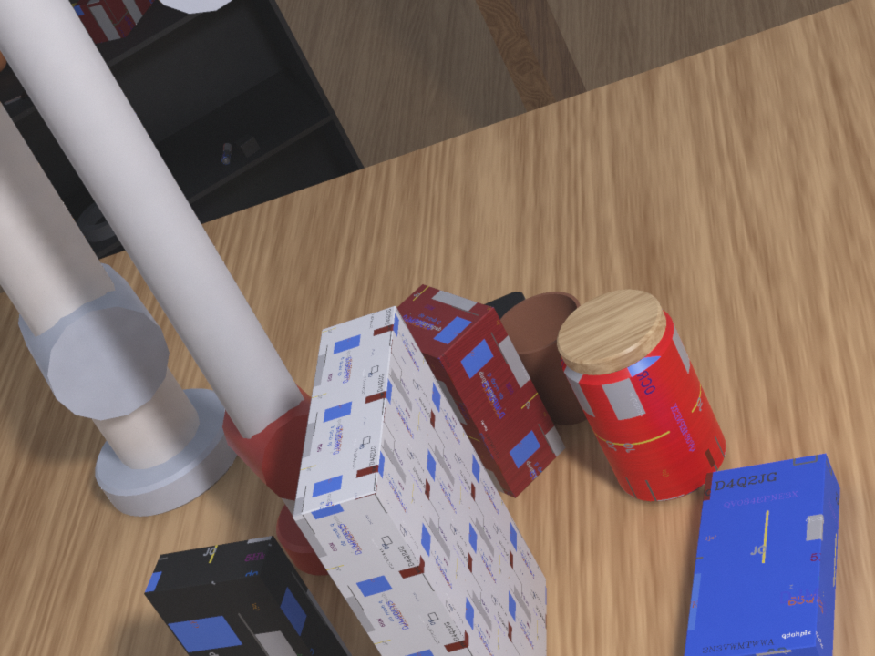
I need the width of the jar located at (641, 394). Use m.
Approximately 0.09 m.

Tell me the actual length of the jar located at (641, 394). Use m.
0.17 m.

